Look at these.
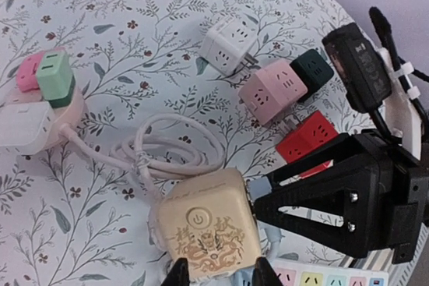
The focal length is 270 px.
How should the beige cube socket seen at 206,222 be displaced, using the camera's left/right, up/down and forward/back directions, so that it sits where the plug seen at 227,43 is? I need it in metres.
Right by 0.017 m; up by 0.170 m; forward by 0.184 m
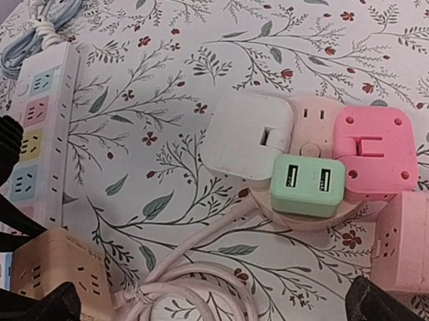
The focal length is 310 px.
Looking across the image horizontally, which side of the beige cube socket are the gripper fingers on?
Right
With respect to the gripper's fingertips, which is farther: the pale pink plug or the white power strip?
The white power strip
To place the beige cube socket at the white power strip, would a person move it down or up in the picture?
Up
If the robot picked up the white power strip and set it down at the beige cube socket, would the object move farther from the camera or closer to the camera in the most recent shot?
Closer
